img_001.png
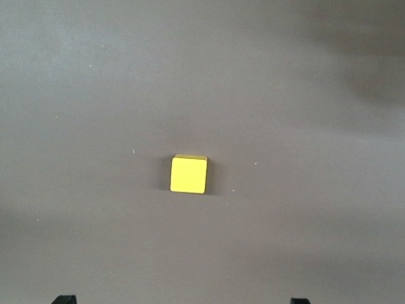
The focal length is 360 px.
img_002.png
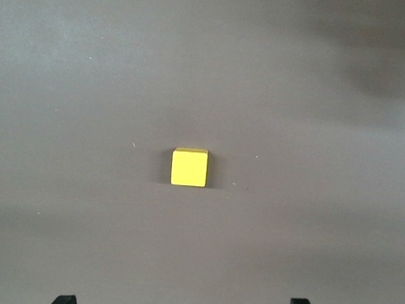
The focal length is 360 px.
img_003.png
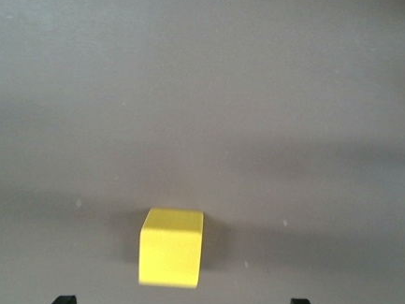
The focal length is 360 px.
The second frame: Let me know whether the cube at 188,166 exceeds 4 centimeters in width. yes
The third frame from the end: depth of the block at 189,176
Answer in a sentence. I'd estimate 52.4 centimeters.
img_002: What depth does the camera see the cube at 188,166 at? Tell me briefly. About 52.1 centimeters from the camera.
